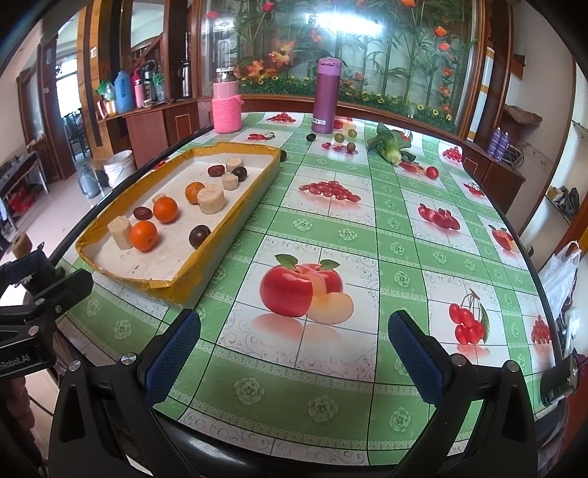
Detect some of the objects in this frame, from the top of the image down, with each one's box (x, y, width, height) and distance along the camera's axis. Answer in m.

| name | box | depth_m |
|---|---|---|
| purple bottle | [311, 57, 31, 77] | 0.437 |
| pink bottle | [212, 67, 31, 66] | 0.470 |
| yellow shallow box | [76, 142, 204, 165] | 0.210 |
| white bucket | [104, 150, 32, 38] | 1.370 |
| dark round fruit | [207, 165, 18, 12] | 0.348 |
| dark round fruit | [232, 166, 16, 16] | 0.338 |
| orange fruit | [185, 182, 20, 22] | 0.282 |
| orange fruit | [153, 196, 26, 27] | 0.253 |
| dark round fruit | [133, 207, 20, 13] | 0.260 |
| orange fruit | [129, 220, 29, 32] | 0.214 |
| dark round fruit | [189, 225, 22, 24] | 0.227 |
| red cherry tomato | [449, 303, 12, 21] | 0.200 |

